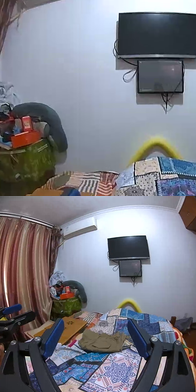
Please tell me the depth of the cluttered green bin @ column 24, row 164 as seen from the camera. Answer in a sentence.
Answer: That's 1.44 meters.
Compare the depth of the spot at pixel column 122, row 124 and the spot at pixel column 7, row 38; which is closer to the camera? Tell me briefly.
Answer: Should be the spot at pixel column 122, row 124.
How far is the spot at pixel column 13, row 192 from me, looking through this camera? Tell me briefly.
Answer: Around 1.50 meters.
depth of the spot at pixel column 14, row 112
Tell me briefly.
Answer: About 1.76 meters from the camera.
